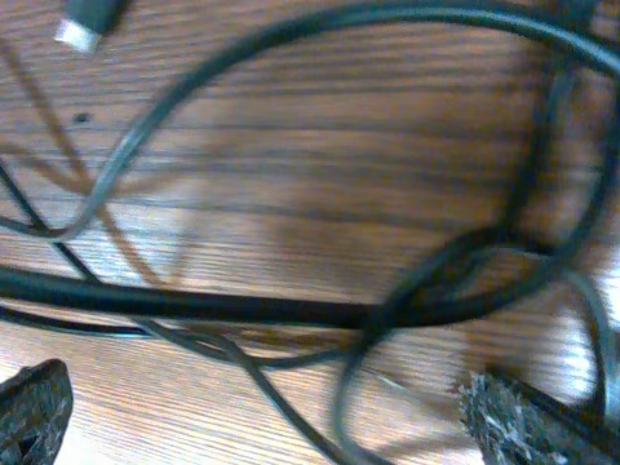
What distance is there between the spot at pixel (273, 242) and the silvery plug near (87, 26), in centimetres? Number only.
7.1
What's the spatial distance between the spot at pixel (359, 227) and the spot at pixel (265, 384), in centimetres? Number only.
5.5
distance from camera to the silvery plug near (87, 26), in centimetres? Number only.
9.9
Depth of the spot at pixel (273, 242) from the viewer, in centimetres? Number only.
10.6
How far is the spot at pixel (93, 438) from where the picture was taken, in centimetres? Number only.
15.7
i need the depth for the spot at pixel (463, 377)
Give it in centimetres. Number only.
10.2
Give me the depth of the spot at pixel (265, 384). Give it in centimetres. Number only.
12.0
